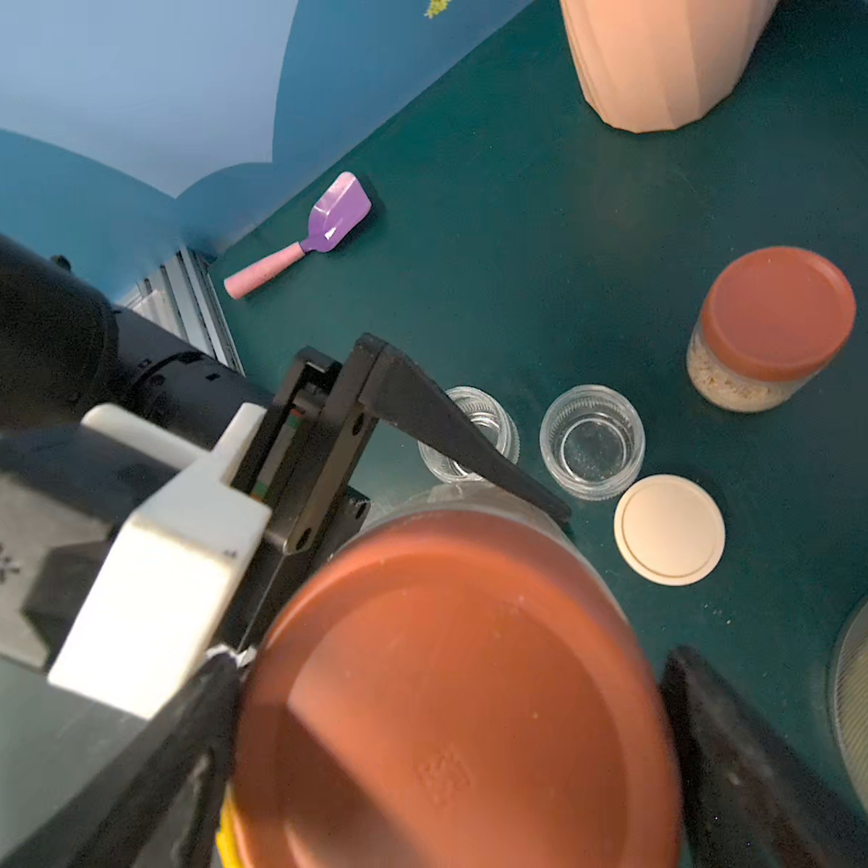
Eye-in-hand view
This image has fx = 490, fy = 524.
Determine whether the rust-red lid seen at (439, 660) is within 50 millimetres of the end-effector fingertips. Write 1 for yes and 0 for no.
1
